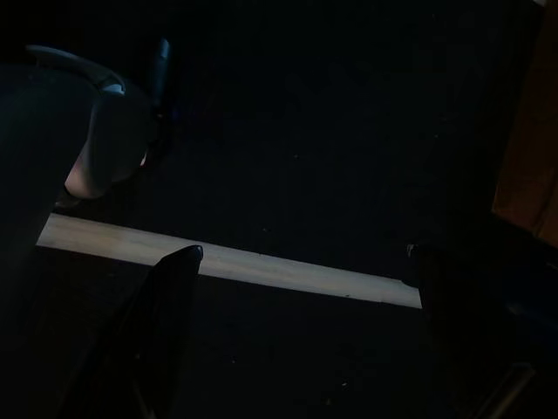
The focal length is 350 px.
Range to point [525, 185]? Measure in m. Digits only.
0.601
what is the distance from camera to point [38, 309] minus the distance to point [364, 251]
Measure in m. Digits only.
-0.131
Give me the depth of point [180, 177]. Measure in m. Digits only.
0.563
